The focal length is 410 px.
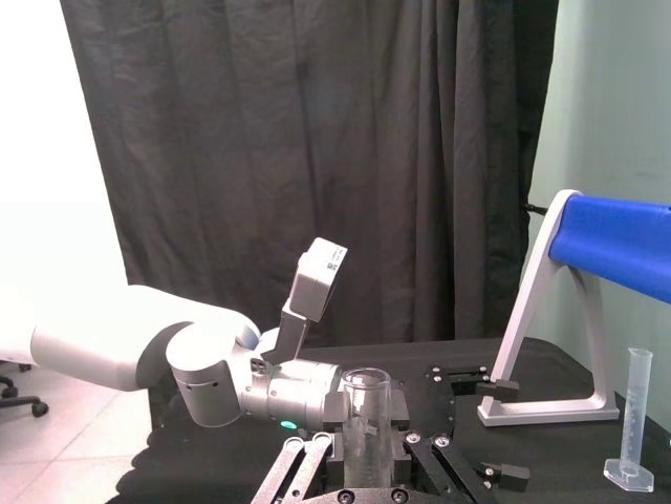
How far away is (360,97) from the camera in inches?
43.22

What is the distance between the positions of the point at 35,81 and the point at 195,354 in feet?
5.895

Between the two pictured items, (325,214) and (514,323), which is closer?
(514,323)

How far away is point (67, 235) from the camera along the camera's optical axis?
5.594 feet

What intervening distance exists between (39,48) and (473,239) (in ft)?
5.742

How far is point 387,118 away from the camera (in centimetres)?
108.2

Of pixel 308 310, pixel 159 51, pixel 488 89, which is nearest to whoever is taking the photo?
pixel 308 310

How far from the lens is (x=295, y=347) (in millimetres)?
310

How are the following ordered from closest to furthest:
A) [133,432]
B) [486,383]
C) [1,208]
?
1. [486,383]
2. [133,432]
3. [1,208]

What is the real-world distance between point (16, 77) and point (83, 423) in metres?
1.392

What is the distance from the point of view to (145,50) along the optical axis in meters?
1.136

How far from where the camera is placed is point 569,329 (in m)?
1.169

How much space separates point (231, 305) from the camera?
4.118ft

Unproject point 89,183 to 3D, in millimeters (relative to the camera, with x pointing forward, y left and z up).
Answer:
(1647, 1005, 303)

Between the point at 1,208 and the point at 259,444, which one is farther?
the point at 1,208

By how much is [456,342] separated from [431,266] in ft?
0.966

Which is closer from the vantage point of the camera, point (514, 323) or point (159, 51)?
point (514, 323)

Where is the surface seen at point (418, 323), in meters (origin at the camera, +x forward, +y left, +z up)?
(1.040, -0.199, -0.164)

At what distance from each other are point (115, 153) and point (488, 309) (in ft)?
3.604

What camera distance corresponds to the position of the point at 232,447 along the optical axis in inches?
18.87

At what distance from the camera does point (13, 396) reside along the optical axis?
1862mm

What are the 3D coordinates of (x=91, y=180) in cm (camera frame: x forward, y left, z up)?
(164.3, 99.4, 31.5)

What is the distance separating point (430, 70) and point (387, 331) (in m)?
0.688
